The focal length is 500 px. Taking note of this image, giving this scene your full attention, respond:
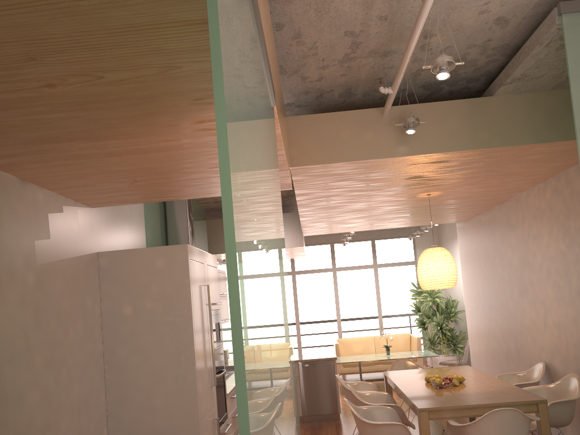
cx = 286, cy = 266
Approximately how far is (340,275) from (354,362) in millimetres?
3623

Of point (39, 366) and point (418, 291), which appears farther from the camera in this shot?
point (418, 291)

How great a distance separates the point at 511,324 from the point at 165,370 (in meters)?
4.61

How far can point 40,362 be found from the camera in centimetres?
301

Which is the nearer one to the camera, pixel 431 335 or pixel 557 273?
pixel 557 273

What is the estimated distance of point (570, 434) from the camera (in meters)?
5.11

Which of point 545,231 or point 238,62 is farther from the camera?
point 545,231

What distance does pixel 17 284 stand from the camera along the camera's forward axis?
9.32 feet

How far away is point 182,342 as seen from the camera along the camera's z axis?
3.87 metres

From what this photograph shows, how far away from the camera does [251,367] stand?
2.29 feet

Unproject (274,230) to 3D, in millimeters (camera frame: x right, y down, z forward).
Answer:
(-33, -101, 1439)

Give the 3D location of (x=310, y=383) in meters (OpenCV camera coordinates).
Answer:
(0.34, 1.70, 7.24)

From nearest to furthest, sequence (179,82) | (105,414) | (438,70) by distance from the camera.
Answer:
(179,82) → (438,70) → (105,414)

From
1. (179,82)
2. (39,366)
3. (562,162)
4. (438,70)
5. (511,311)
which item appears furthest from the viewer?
(511,311)

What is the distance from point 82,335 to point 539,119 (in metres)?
3.74

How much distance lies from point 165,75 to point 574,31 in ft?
7.59

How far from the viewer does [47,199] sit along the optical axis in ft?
10.7

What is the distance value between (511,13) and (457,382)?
3.26 m

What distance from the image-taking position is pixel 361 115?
12.6 feet

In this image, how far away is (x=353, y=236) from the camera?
12.4m

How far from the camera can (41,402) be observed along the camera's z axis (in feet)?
9.79

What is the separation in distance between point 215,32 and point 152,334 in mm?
3452

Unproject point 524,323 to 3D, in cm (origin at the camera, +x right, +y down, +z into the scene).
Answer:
(286, 69, 602)
